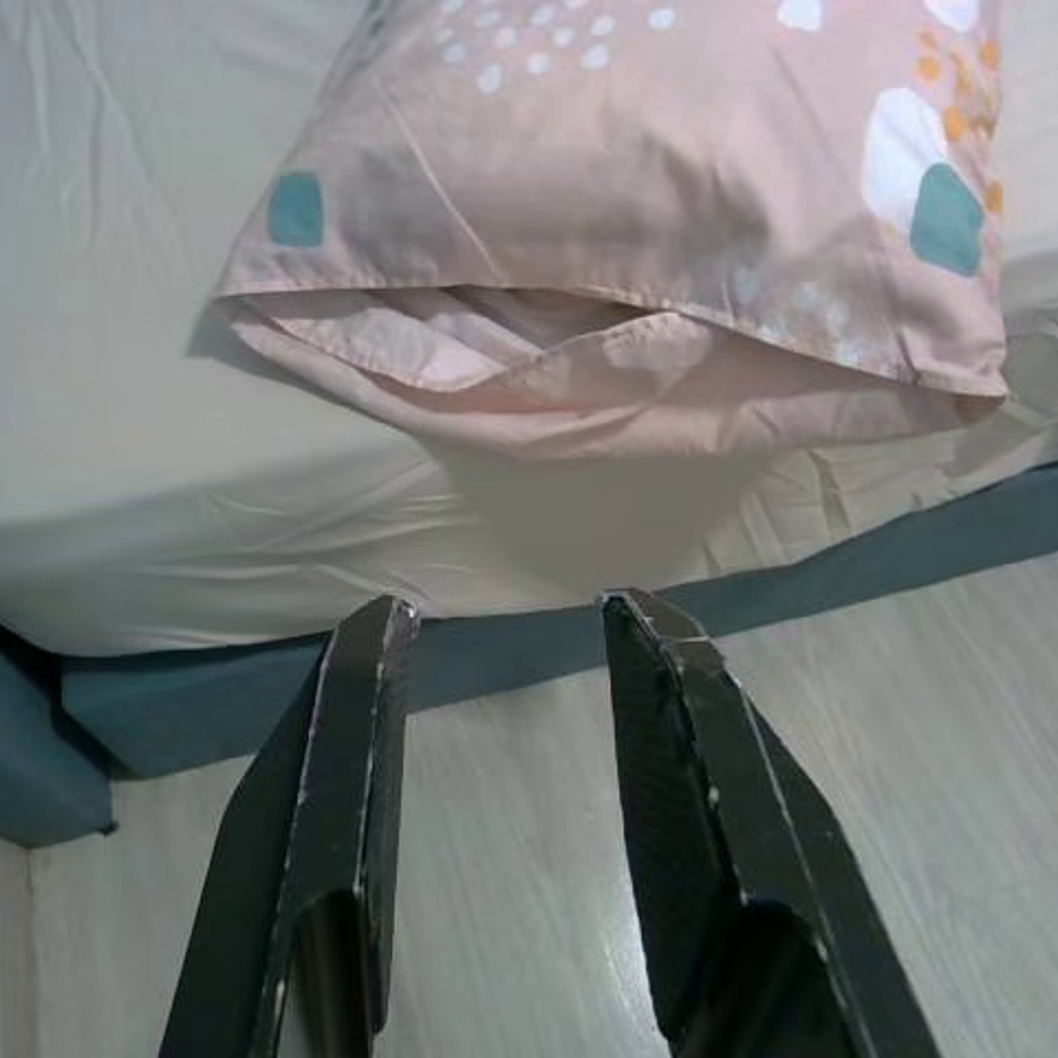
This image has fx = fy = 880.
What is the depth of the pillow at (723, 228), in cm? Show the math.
Real size ~ 39.9 cm
Opposite edges: (245, 228), (999, 228)
Apparent size = 999 - 245 = 754 px
Distance = focal length * real size / apparent size = 880 * 39.9 / 754 = 46.6 cm
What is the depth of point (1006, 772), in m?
0.846
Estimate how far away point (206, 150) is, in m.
0.659
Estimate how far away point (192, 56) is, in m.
0.718
